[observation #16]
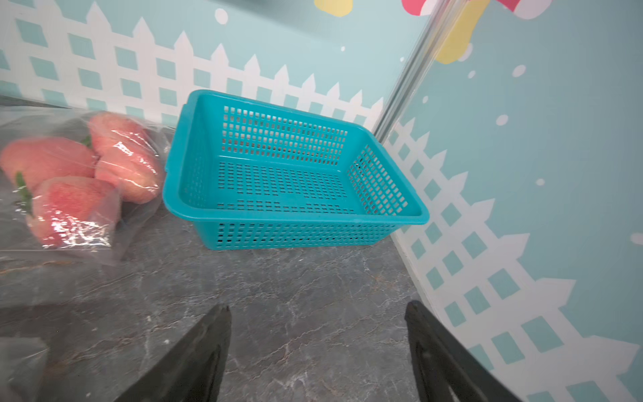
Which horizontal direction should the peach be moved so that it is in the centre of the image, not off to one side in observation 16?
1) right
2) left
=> 1)
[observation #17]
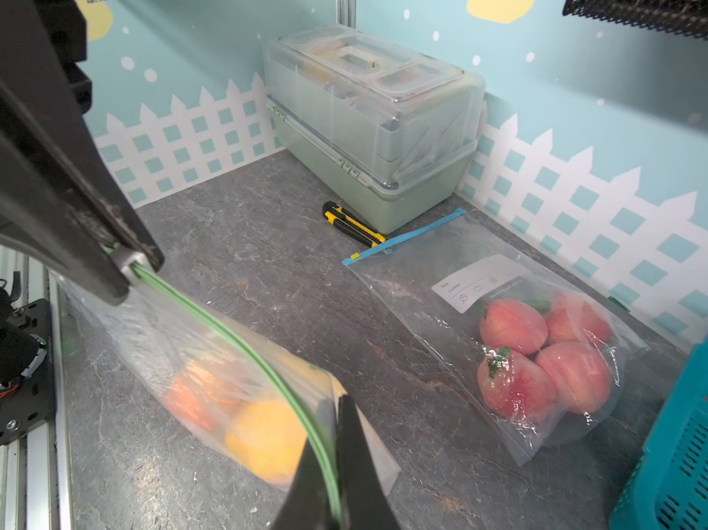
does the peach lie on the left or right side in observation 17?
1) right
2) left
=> 1)
